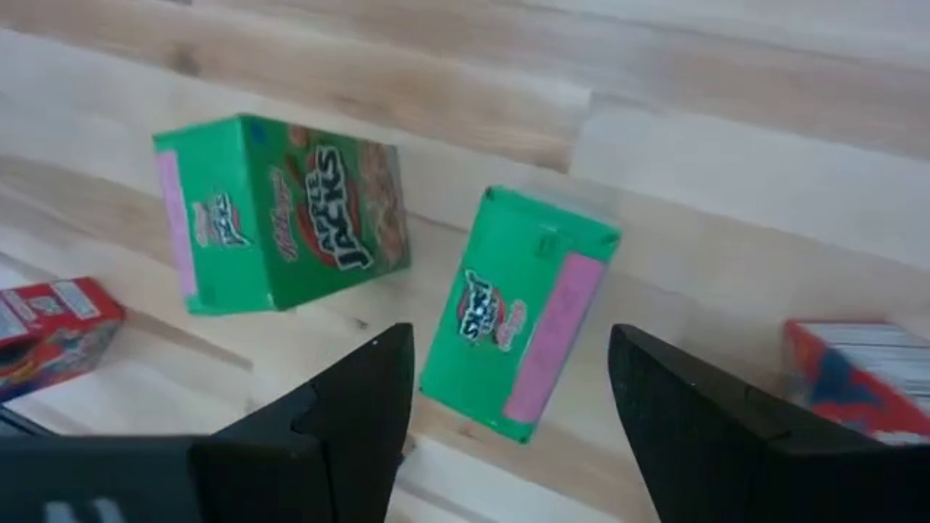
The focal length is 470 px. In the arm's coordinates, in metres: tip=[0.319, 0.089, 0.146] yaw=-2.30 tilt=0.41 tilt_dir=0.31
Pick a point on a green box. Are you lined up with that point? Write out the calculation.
Green box: at (541, 249)
Going straight down, the gripper lands at: (543, 314)
Gap right in the image ~ -0.001 m
Gap up in the image ~ 0.019 m
Image right, in the arm's axes = (cos(yaw), sin(yaw)) = (cos(-2.30), sin(-2.30)) = (-0.666, -0.746)
Image up, in the arm's axes = (-sin(yaw), cos(yaw)) = (0.746, -0.666)
Move = gap right * image right + gap up * image up = -0.001 * (-0.666, -0.746) + 0.019 * (0.746, -0.666) = (0.015, -0.012) m
Goal = tip + move = (0.319, 0.089) + (0.015, -0.012) = (0.334, 0.077) m
Length of the move = sqrt(0.015**2 + (-0.012)**2) = 0.019 m
Lined up (within 0.02 m)? 0.019 < 0.02, so yes
